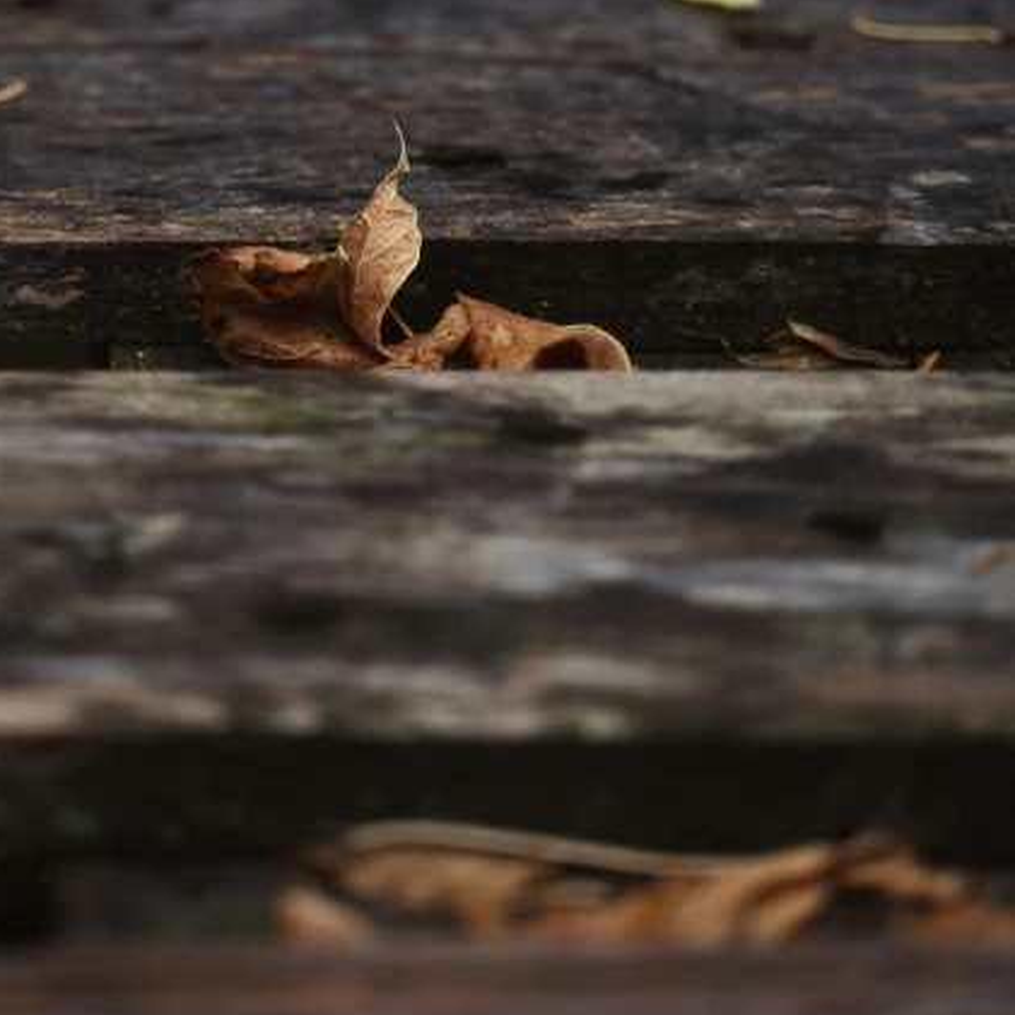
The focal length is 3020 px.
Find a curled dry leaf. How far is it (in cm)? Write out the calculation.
Position in the image: (763, 895)
Opposite edges: (536, 929), (960, 876)
Apparent size = sqrt((960 - 536)^2 + (929 - 876)^2) = 427 px
Real size ≈ 7.0 cm
Distance from the camera = focal length * real size / apparent size = 3020 * 7.0 / 427 = 49.5 cm
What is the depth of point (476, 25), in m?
0.72
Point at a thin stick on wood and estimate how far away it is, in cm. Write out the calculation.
Position in the image: (531, 847)
Opposite edges: (343, 832), (734, 866)
Apparent size = sqrt((734 - 343)^2 + (866 - 832)^2) = 392 px
Real size ≈ 6.5 cm
Distance from the camera = focal length * real size / apparent size = 3020 * 6.5 / 392 = 50.1 cm
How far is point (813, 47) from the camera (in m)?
0.71
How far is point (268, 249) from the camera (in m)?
0.61
